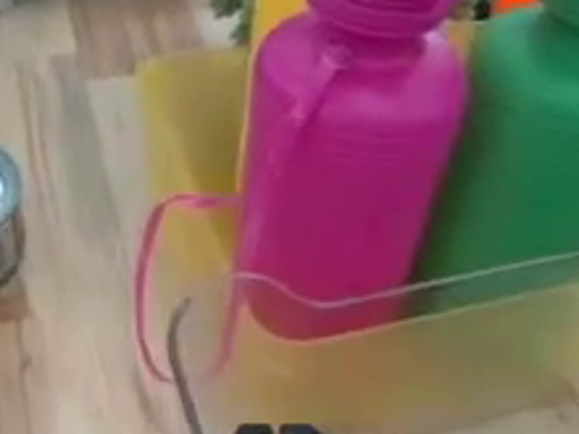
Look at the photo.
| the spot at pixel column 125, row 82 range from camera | 0.515 m. |
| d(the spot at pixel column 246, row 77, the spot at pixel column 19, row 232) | 0.132 m. |
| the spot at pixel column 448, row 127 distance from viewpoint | 0.293 m. |
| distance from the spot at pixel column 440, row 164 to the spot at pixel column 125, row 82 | 0.267 m. |
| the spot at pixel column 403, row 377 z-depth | 0.326 m. |
